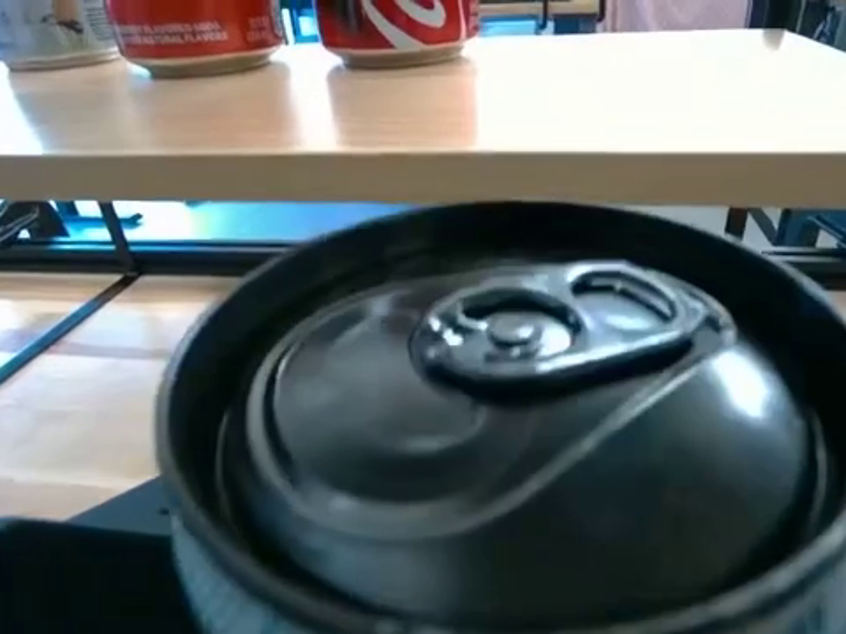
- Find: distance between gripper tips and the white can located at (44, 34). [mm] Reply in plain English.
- The distance from the fingertips to the white can located at (44, 34) is 293mm.
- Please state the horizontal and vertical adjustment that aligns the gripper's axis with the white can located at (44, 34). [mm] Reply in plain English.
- The alignment correction needed for the white can located at (44, 34) in the gripper's own frame is 208mm left and 85mm up.
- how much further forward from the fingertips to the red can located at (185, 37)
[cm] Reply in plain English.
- To be level with the red can located at (185, 37), the gripper must still advance 14.4cm.
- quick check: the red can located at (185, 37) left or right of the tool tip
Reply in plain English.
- With the gripper as reference, the red can located at (185, 37) sits to the left.
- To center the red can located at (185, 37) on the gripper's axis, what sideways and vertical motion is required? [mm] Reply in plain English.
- Aligning the claw with the red can located at (185, 37) in the gripper's own frame takes 123mm left and 79mm up.
